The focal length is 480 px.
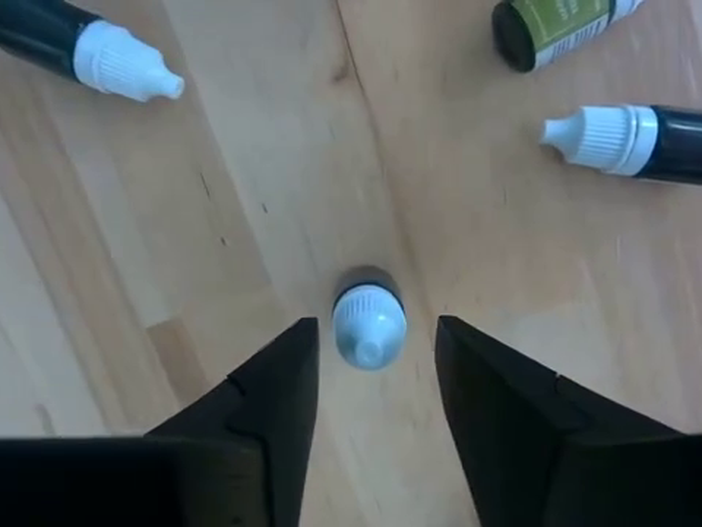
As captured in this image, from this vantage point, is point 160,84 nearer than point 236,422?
No

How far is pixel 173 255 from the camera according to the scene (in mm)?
144

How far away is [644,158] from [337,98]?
8.1 cm

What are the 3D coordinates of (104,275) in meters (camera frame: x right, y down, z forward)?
(-0.077, 0.004, 0.146)

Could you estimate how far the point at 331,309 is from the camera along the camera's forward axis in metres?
0.145

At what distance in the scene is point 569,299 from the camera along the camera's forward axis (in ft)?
0.464

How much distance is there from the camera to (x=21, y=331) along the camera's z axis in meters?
0.150

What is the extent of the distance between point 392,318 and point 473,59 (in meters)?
0.077

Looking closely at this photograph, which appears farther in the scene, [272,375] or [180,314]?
[180,314]

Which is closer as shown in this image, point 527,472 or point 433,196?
point 527,472

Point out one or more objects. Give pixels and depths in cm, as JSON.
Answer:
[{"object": "dropper bottle", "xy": [367, 322], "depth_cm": 10.4}]

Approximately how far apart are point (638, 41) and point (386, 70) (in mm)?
68

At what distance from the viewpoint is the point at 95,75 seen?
12.1 centimetres

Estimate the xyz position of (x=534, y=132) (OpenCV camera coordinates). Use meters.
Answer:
(0.052, -0.037, 0.134)

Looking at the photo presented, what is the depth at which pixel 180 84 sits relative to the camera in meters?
0.128

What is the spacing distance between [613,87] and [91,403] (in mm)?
185

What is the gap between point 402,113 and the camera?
0.441 ft

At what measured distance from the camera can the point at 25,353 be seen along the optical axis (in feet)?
0.497
